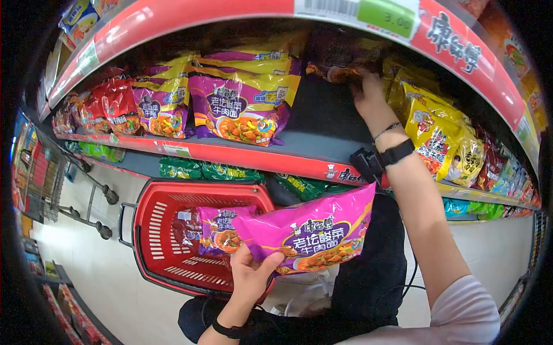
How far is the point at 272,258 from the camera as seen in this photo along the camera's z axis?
221 mm

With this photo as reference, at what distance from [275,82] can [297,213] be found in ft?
0.620

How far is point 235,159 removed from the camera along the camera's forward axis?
1.151 feet

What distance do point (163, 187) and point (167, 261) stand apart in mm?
266

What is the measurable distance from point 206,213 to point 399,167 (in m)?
0.486

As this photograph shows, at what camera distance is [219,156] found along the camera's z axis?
347 mm

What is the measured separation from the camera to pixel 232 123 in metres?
0.291

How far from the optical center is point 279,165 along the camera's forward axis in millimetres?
348

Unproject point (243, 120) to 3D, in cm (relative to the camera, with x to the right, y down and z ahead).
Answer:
(-6.6, -8.7, 28.3)

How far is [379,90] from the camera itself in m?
0.246

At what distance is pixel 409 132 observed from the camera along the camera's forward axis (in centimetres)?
26.7

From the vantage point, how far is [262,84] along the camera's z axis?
24.3 centimetres

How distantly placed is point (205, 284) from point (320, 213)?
0.410m

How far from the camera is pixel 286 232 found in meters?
0.205

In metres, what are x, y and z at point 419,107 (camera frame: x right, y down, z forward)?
(0.248, -0.119, 0.234)

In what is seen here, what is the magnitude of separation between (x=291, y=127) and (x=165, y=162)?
17.55 inches

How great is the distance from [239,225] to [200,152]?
21.3 centimetres

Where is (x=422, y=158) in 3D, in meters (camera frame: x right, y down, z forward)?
(0.271, -0.026, 0.264)
